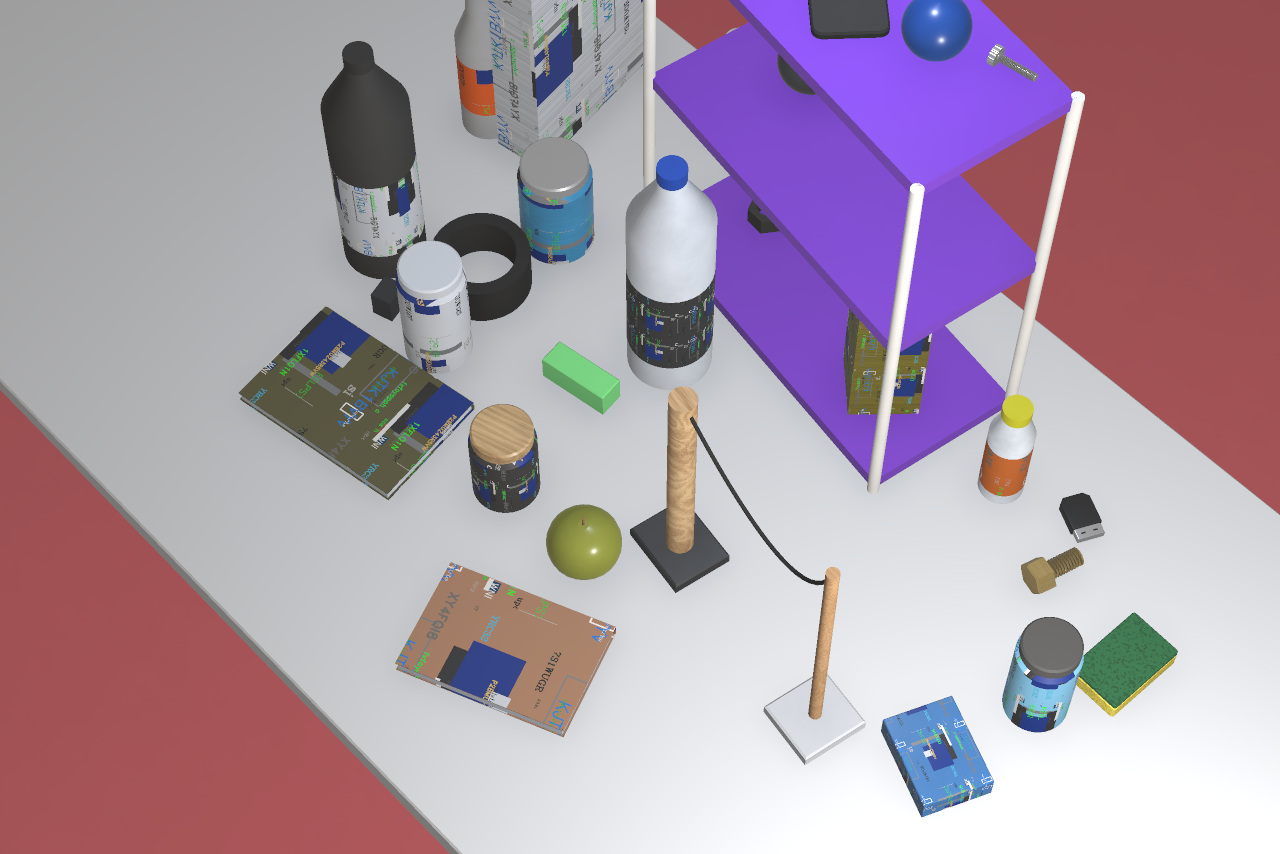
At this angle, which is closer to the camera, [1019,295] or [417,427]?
[417,427]

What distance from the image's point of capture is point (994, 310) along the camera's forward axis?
2.66 meters

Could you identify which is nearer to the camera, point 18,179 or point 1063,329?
point 18,179

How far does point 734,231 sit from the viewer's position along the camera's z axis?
8.834 ft

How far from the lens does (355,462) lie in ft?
8.34

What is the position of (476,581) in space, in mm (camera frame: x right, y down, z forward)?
(-159, 150, 2469)

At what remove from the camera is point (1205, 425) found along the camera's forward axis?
11.347 ft

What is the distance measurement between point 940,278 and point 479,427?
1.524ft

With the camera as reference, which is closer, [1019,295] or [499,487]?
[499,487]

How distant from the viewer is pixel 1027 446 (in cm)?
244.8

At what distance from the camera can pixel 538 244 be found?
8.724 feet

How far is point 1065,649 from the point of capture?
2302mm

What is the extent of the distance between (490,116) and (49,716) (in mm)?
1036

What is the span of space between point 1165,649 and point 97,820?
4.631 ft

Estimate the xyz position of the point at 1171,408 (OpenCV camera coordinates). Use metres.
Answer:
(0.726, -0.025, 3.473)

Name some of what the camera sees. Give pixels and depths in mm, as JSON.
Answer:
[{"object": "bolt", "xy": [1008, 62], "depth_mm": 2184}]

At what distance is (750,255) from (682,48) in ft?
1.00

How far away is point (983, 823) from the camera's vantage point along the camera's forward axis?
2347 millimetres
